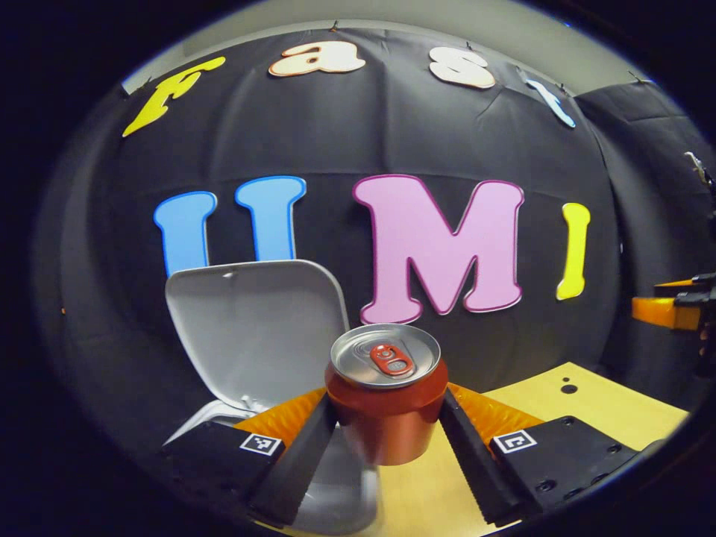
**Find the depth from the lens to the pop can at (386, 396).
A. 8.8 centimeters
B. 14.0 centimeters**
A. 8.8 centimeters

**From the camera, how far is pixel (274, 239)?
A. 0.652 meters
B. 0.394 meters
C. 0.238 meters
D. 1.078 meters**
B. 0.394 meters

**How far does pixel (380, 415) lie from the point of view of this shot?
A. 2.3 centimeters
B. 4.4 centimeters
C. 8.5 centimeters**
C. 8.5 centimeters

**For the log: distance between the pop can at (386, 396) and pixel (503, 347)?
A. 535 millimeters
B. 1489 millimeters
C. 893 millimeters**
A. 535 millimeters

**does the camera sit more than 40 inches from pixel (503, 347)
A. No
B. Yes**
A. No

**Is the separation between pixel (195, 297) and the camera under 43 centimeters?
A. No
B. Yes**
B. Yes

